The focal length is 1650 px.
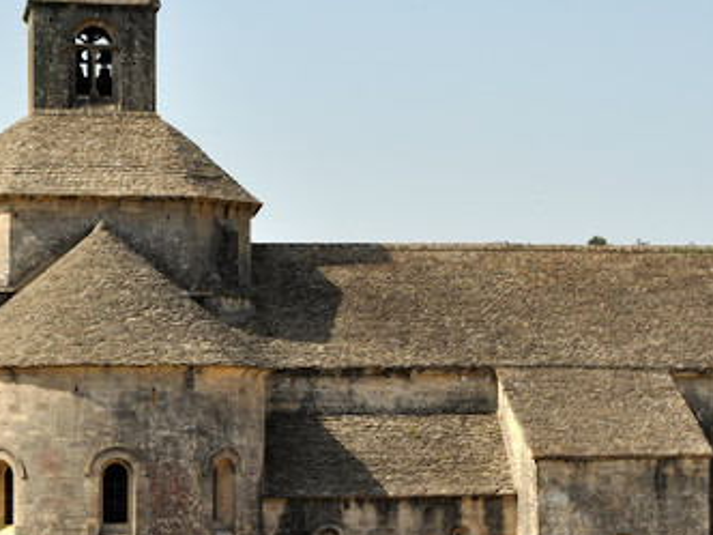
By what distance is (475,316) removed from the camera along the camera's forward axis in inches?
1552

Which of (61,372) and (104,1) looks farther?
(104,1)

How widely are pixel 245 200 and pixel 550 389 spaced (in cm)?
843

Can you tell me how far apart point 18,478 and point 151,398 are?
3082 millimetres

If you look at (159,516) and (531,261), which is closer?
(159,516)

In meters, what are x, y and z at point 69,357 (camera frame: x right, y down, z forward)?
(-5.70, 1.81, 33.44)

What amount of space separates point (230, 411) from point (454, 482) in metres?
5.23

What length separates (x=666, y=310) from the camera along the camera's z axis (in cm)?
4008

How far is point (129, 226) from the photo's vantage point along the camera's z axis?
38.4 meters

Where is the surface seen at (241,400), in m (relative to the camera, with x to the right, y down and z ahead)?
(-2.41, 2.81, 35.02)

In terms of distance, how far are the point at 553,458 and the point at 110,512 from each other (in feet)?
30.3

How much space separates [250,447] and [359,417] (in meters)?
3.44

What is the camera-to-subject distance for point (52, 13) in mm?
41353

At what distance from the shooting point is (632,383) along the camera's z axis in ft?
122

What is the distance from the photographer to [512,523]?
3627 cm

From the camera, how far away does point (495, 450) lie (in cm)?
3712

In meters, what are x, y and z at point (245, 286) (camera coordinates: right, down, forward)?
(-2.60, 0.46, 39.33)

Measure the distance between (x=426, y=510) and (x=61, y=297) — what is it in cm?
903

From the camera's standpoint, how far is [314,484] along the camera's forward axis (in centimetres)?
3578

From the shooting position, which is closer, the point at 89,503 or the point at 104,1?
the point at 89,503

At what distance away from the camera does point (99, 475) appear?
111 feet
